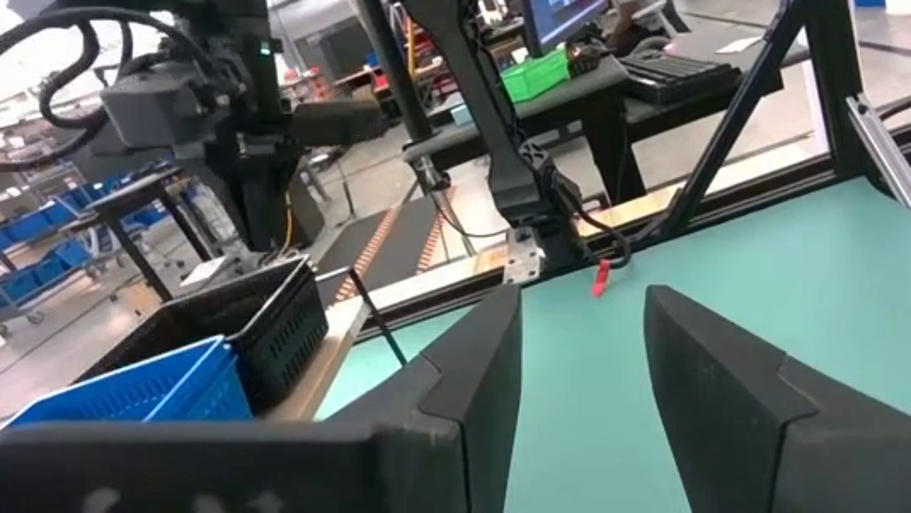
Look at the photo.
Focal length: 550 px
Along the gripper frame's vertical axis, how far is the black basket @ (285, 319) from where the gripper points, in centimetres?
Shift 16.0 cm down.

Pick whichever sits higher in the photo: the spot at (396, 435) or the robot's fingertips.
The robot's fingertips are higher in the photo.

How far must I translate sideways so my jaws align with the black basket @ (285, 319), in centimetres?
For the black basket @ (285, 319): 19.6 cm left.

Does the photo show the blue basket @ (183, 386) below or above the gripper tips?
In the photo, the blue basket @ (183, 386) is below the gripper tips.

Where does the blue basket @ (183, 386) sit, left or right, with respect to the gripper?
Left.

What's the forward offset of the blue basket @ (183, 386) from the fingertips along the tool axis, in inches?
Looks like 6.2 in.

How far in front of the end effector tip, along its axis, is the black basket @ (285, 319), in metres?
Around 0.259 m to go.

